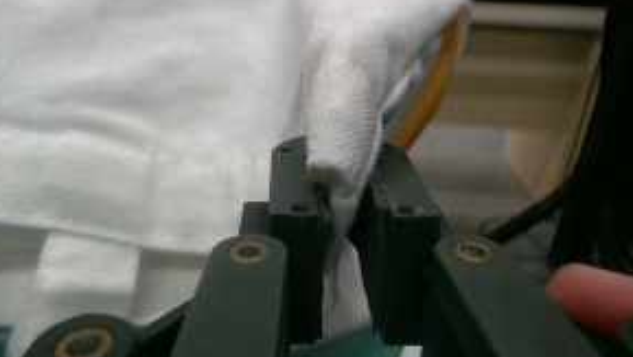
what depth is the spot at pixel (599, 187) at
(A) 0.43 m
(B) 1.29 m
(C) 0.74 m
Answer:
(B)
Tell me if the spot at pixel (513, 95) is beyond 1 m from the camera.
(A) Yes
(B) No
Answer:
(A)
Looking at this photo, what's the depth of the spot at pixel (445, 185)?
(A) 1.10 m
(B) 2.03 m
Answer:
(B)
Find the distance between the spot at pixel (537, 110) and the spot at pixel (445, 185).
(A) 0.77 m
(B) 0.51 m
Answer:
(B)
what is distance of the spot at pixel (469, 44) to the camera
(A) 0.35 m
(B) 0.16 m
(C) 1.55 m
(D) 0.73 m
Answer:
(C)
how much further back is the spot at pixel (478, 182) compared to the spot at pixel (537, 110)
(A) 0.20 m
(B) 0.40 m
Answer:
(B)
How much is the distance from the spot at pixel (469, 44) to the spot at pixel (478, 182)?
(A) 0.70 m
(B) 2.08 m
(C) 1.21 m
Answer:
(A)
